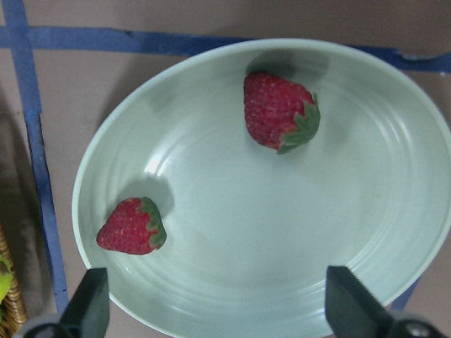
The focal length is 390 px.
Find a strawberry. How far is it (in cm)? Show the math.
Pixel: (281, 110)
Edge pixels: (281, 78), (281, 153)
Size in pixels = 153 - 78 = 75 px
Physical size: about 3.3 cm
Depth = focal length * physical size / size in pixels = 390 * 3.3 / 75 = 17.2 cm
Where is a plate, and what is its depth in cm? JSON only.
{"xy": [257, 219], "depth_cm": 22.6}
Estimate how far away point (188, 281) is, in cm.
25.1
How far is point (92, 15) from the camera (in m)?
0.173
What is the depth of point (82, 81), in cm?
18.9
